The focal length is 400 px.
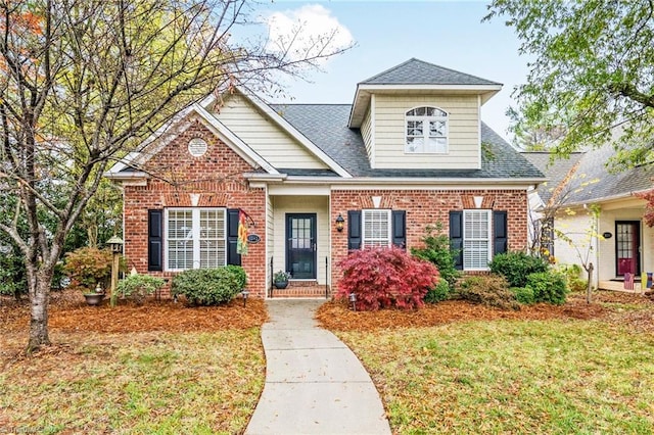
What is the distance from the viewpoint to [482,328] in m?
7.10

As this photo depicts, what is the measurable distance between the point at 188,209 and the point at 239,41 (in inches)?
222

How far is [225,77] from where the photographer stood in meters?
5.21

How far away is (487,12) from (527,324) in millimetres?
7205

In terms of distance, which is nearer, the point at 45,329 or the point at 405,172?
the point at 45,329

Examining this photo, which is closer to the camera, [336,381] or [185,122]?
[336,381]

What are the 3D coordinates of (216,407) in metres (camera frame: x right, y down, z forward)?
(-1.08, 1.86, 3.91)

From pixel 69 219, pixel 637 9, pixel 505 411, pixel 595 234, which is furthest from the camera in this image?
pixel 595 234

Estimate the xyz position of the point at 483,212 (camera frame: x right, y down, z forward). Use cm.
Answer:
(416, -12, 1063)

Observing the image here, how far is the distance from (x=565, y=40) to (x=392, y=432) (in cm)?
924

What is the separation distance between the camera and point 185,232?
9.98 m

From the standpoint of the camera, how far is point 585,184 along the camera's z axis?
13266 mm

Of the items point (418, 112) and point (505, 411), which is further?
point (418, 112)

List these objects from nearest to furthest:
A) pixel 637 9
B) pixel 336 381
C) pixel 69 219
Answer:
1. pixel 336 381
2. pixel 69 219
3. pixel 637 9

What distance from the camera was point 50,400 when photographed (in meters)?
4.07

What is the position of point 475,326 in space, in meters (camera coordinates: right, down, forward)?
(2.68, 1.97, 7.24)

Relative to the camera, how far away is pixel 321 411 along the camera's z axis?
12.6 feet

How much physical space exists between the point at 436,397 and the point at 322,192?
7.04 metres

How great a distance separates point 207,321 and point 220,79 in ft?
14.6

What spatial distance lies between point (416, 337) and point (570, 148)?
689 cm

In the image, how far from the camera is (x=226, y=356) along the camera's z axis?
548 cm

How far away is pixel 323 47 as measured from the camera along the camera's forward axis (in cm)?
518

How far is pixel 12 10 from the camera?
185 inches
